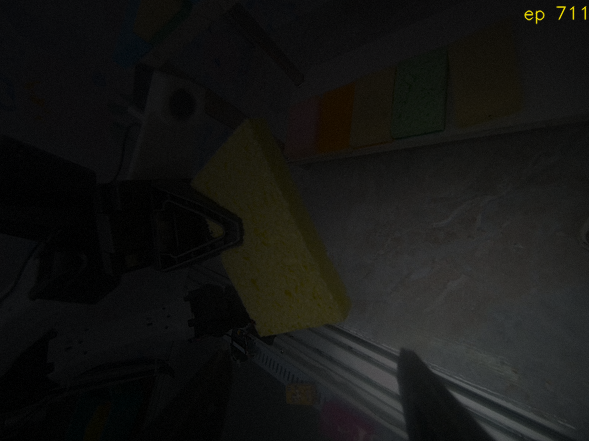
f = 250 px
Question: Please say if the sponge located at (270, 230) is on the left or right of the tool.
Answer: Left.

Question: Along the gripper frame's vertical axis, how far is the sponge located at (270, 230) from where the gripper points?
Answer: Up 1.6 cm.

